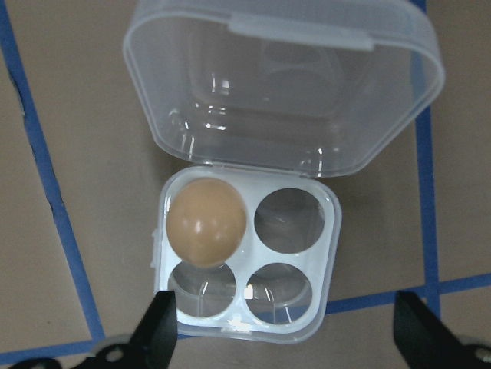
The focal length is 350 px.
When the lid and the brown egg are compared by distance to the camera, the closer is the brown egg.
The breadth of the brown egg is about 3.9 cm.
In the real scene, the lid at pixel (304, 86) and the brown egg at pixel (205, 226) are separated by 10.7 cm, point to point.
